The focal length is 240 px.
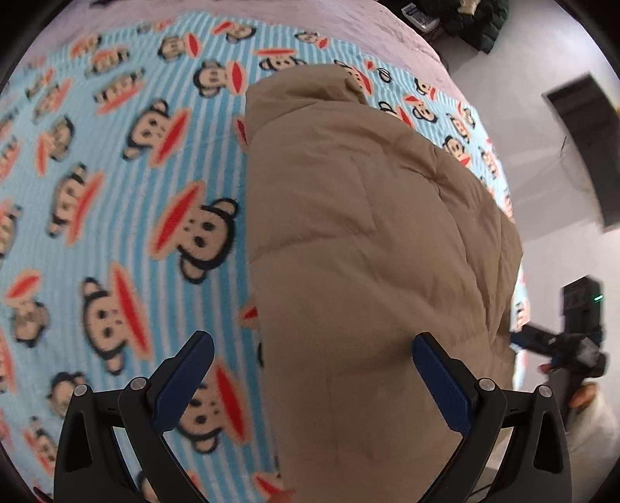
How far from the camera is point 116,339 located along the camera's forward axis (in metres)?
0.143

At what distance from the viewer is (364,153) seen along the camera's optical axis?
139 mm

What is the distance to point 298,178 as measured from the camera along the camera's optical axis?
131mm

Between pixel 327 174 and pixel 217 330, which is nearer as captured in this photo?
pixel 327 174

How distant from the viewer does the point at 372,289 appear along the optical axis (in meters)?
0.117

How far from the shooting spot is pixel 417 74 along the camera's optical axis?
425mm

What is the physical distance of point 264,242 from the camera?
13.4 cm

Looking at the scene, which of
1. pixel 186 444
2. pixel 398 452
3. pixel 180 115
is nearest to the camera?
pixel 398 452

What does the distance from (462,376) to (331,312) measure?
0.068m

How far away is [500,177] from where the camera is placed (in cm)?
42.7

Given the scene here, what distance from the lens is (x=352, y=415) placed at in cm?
10.9

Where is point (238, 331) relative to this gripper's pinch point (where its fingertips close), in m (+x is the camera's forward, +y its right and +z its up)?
(0.055, -0.061, -0.020)

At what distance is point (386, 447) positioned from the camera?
0.342 ft

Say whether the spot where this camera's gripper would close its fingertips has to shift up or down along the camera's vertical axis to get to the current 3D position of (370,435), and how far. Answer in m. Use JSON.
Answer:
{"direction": "down", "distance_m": 0.062}

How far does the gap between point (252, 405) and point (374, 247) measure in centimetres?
16.3

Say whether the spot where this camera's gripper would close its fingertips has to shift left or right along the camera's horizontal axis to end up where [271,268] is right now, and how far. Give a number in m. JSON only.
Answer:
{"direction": "left", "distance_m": 0.022}

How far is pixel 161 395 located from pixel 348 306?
9.0cm

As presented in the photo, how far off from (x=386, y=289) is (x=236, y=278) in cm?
12.8

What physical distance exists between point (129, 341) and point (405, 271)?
0.694 feet

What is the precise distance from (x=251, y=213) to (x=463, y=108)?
66.9 centimetres

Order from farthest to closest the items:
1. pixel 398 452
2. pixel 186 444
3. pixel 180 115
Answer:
pixel 180 115, pixel 186 444, pixel 398 452

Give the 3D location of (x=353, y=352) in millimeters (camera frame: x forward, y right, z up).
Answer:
(111, 20, -43)

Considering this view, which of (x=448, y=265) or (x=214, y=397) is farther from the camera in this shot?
(x=214, y=397)

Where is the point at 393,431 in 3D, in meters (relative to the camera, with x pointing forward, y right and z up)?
(0.106, 0.046, -0.095)

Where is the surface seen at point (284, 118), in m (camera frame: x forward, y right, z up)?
(0.148, -0.020, 0.105)

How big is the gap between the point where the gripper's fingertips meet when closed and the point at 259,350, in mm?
82

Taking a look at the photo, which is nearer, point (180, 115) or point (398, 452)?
point (398, 452)
